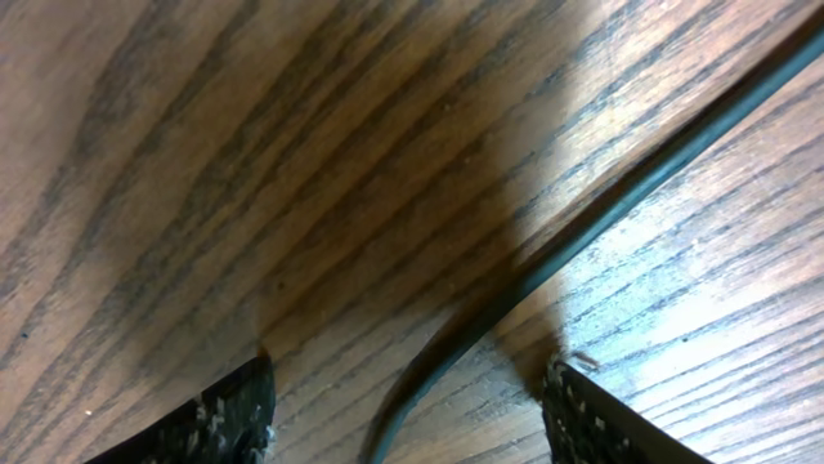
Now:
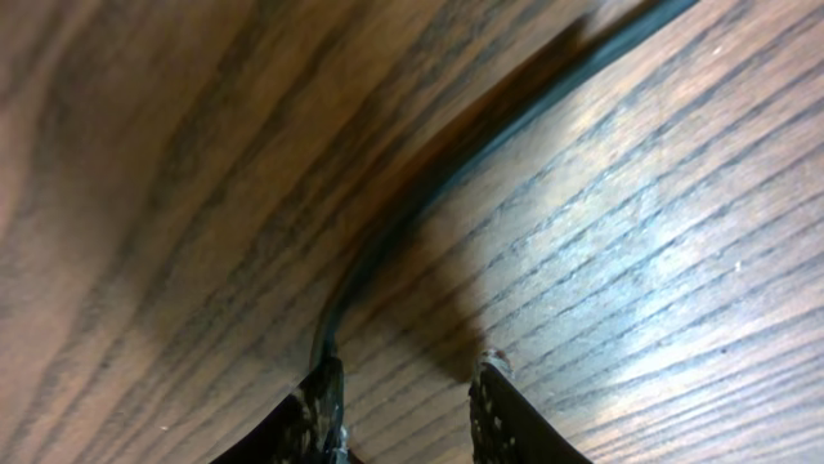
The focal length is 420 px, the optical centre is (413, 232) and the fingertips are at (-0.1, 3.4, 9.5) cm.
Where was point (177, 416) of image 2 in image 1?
[103, 399]
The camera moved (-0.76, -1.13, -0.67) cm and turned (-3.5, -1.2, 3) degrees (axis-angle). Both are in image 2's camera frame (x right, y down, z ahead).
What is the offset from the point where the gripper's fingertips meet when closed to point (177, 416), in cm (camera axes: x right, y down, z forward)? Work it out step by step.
In image 1: (103, 399)
Lens distortion: small
Corrected for the turn = (103, 399) rotated by (3.5, 1.2, -3) degrees = (131, 383)
Shift in x = 131 - 177 = -46 px
Pixels from centre = 131 - 413 = -282 px
Depth = (focal length * move right - pixels from centre * move ahead) / shift = (420 * (-0.76) - (-282) * (-0.67)) / (-46) = (-319.2 - 188.94) / (-46) = -508.14 / (-46) = 11.0 cm
Right of the camera = (x - centre x) * depth / focal length = (177 - 413) * 11.0 / 420 = -6.2 cm
Down from the camera = (y - centre y) * depth / focal length = (416 - 232) * 11.0 / 420 = 4.8 cm
Offset = (right, down, depth) - fingertips = (-6.2, 4.8, 11.0) - (-0.1, 3.4, 9.5) = (-6.1, 1.4, 1.5) cm
Would closing now pinch that exact spot? no
